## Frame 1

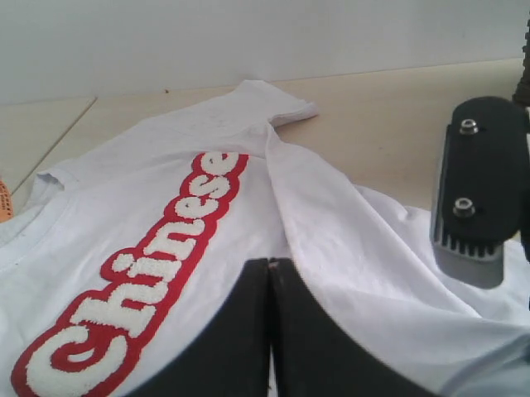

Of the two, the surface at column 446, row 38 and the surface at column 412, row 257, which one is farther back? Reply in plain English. Between the surface at column 412, row 257 and the surface at column 446, row 38, the one that lies farther from the camera is the surface at column 446, row 38.
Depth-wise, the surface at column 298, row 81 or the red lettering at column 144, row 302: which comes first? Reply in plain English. Weighing the surface at column 298, row 81 against the red lettering at column 144, row 302 for camera distance, the nearer is the red lettering at column 144, row 302.
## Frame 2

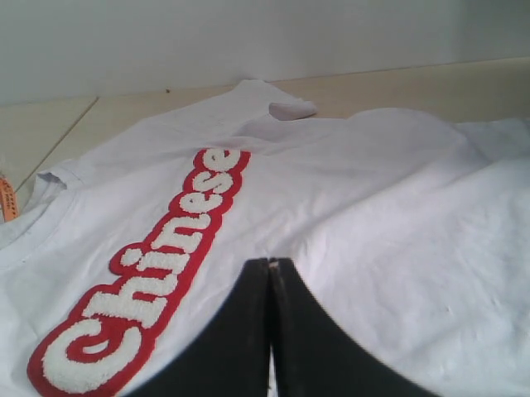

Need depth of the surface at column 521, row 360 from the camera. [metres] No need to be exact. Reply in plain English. Seen from the camera, the surface at column 521, row 360 lies at a depth of 0.25 m.
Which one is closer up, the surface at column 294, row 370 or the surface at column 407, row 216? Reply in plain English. Of the two, the surface at column 294, row 370 and the surface at column 407, row 216, the one nearest the camera is the surface at column 294, row 370.
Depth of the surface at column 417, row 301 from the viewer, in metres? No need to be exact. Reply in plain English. The camera depth at the surface at column 417, row 301 is 0.28 m.
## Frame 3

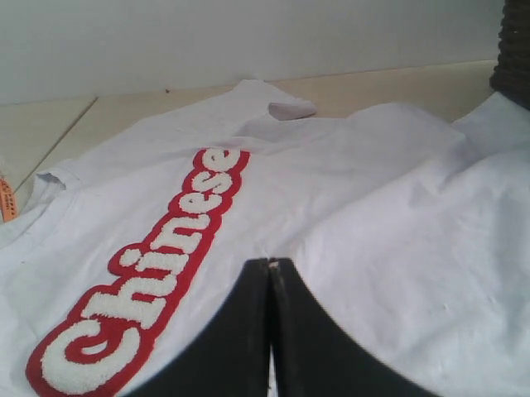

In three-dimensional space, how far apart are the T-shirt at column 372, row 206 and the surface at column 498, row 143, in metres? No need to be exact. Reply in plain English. The direct distance between the T-shirt at column 372, row 206 and the surface at column 498, row 143 works out to 0.19 m.
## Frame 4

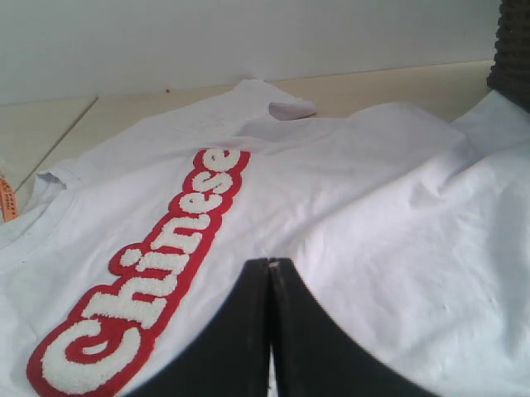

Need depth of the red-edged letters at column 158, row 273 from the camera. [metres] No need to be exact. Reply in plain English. The image puts the red-edged letters at column 158, row 273 at a depth of 0.33 m.
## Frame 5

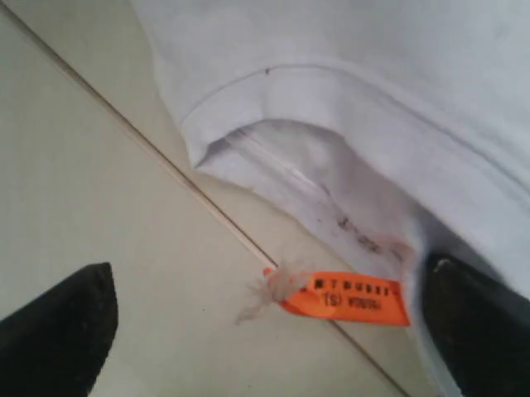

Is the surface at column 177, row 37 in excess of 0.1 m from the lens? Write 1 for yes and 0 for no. 1
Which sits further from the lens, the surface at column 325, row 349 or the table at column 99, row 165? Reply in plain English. Between the table at column 99, row 165 and the surface at column 325, row 349, the object deeper in the scene is the table at column 99, row 165.
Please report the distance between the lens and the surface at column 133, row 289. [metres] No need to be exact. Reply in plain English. The camera depth at the surface at column 133, row 289 is 0.25 m.
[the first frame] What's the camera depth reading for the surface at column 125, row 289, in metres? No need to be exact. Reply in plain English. Relative to the camera, the surface at column 125, row 289 sits at a depth of 0.32 m.
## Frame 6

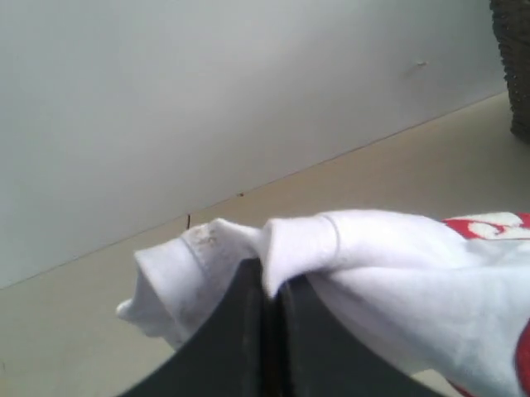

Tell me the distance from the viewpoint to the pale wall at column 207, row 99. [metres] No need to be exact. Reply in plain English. The camera depth at the pale wall at column 207, row 99 is 0.67 m.
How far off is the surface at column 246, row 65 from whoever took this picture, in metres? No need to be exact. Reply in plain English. From the lens, the surface at column 246, row 65 is about 0.64 m away.
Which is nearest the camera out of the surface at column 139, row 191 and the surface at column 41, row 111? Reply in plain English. Of the surface at column 139, row 191 and the surface at column 41, row 111, the lower depth value goes to the surface at column 41, row 111.
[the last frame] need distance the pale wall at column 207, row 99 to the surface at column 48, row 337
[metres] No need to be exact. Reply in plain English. The actual distance between the pale wall at column 207, row 99 and the surface at column 48, row 337 is close to 0.53 m.
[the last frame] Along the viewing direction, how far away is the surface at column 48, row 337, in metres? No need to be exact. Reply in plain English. Along the camera's viewing axis, the surface at column 48, row 337 is 0.76 m out.
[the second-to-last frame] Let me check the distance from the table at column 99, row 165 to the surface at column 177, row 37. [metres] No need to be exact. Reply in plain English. In the real scene, the table at column 99, row 165 and the surface at column 177, row 37 are separated by 0.11 m, point to point.
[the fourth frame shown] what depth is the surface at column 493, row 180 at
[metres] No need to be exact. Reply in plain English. The estimated depth of the surface at column 493, row 180 from the camera is 0.36 m.
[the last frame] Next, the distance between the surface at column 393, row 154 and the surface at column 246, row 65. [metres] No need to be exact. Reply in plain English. distance from the surface at column 393, row 154 to the surface at column 246, row 65 is roughly 0.30 m
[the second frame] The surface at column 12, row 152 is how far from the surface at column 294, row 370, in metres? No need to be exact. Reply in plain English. Measured in 3D, the distance from the surface at column 294, row 370 to the surface at column 12, row 152 is 0.60 m.
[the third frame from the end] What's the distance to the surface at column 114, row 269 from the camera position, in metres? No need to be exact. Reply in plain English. The z-distance from the camera to the surface at column 114, row 269 is 0.34 m.
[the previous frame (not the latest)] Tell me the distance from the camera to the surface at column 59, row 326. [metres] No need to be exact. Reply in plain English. The camera's distance to the surface at column 59, row 326 comes out to 0.09 m.
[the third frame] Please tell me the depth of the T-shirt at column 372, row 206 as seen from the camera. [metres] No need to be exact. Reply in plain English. The estimated depth of the T-shirt at column 372, row 206 from the camera is 0.35 m.
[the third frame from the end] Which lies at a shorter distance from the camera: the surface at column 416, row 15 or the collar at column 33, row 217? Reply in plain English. Comparing the surface at column 416, row 15 and the collar at column 33, row 217, the smaller distance from the camera belongs to the collar at column 33, row 217.
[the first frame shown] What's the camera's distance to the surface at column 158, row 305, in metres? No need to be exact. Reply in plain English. Seen from the camera, the surface at column 158, row 305 lies at a depth of 0.30 m.
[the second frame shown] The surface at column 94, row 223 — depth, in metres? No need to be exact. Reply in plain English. From the lens, the surface at column 94, row 223 is about 0.39 m away.
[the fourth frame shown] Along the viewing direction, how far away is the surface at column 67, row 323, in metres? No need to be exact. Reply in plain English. Looking through the camera, the surface at column 67, row 323 is about 0.30 m away.
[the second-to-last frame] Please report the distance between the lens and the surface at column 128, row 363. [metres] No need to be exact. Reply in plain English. The estimated depth of the surface at column 128, row 363 from the camera is 0.27 m.
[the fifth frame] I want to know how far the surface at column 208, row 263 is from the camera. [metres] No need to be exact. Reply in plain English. Seen from the camera, the surface at column 208, row 263 lies at a depth of 0.21 m.
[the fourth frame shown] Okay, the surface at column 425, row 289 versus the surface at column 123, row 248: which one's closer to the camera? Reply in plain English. Of the surface at column 425, row 289 and the surface at column 123, row 248, the lower depth value goes to the surface at column 425, row 289.
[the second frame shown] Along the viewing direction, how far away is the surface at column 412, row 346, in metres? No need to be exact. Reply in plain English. Along the camera's viewing axis, the surface at column 412, row 346 is 0.26 m out.
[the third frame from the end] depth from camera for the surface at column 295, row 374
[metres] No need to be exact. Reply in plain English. The surface at column 295, row 374 sits 0.06 m from the camera.
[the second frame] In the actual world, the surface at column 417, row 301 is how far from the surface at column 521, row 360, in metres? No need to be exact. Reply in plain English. distance from the surface at column 417, row 301 to the surface at column 521, row 360 is roughly 0.07 m
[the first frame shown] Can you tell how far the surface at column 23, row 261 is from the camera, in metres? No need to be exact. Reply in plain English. The camera sees the surface at column 23, row 261 at a depth of 0.36 m.
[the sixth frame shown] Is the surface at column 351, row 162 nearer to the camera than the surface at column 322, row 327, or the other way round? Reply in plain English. From the camera's viewpoint, the closer of the surface at column 322, row 327 and the surface at column 351, row 162 is the surface at column 322, row 327.
